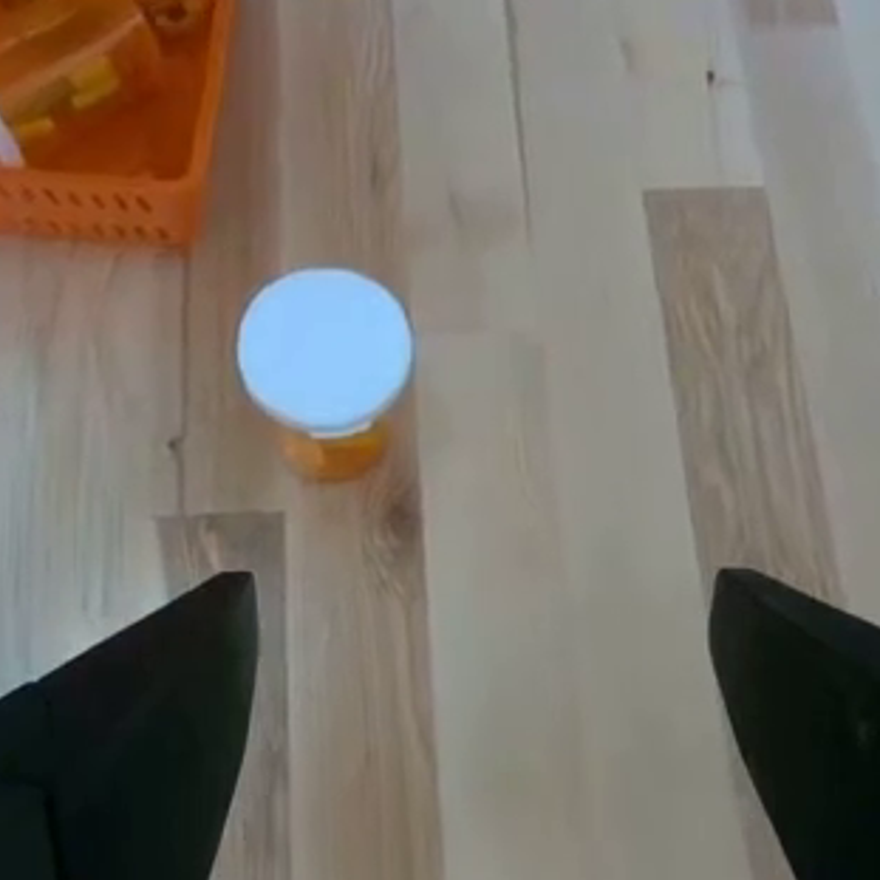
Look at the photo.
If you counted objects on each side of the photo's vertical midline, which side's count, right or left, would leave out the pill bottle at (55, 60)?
right
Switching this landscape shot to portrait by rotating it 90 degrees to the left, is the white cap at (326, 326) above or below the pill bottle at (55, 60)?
above
